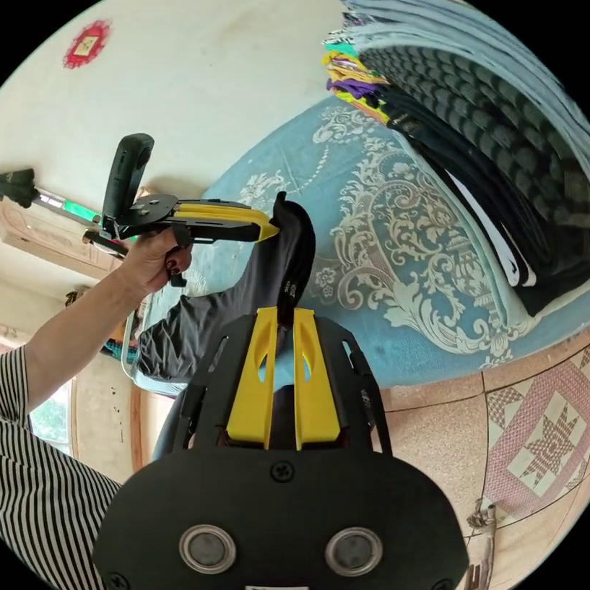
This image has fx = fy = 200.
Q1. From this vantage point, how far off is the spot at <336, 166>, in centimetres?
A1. 54.7 centimetres.

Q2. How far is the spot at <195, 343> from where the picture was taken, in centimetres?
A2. 64.9 centimetres.

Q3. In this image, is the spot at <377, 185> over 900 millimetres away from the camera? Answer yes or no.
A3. No.

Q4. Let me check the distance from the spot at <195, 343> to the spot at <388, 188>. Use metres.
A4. 0.745 metres.

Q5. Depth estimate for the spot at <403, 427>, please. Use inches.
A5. 29.3 inches.

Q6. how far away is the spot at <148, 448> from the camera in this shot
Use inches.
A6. 85.3 inches.

